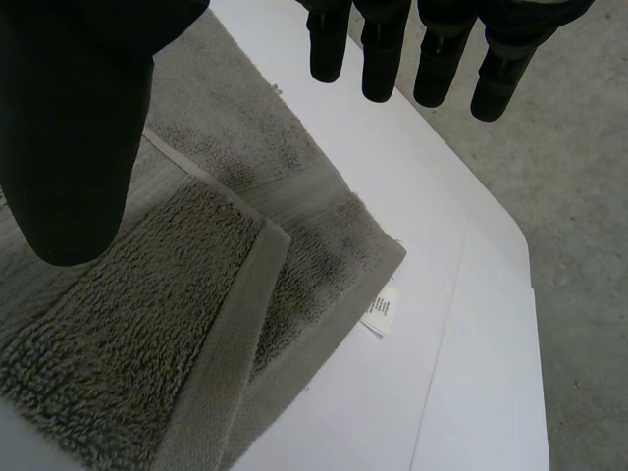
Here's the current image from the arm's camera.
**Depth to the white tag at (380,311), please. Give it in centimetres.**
About 26.0 centimetres from the camera.

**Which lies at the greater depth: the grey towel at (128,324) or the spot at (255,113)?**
The spot at (255,113).

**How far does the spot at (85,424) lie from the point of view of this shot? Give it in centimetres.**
About 12.2 centimetres.

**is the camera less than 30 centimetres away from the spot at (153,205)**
yes

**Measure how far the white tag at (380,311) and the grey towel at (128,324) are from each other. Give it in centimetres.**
Estimated: 16.5 centimetres.

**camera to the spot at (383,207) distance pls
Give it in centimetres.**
It's about 34.3 centimetres away.

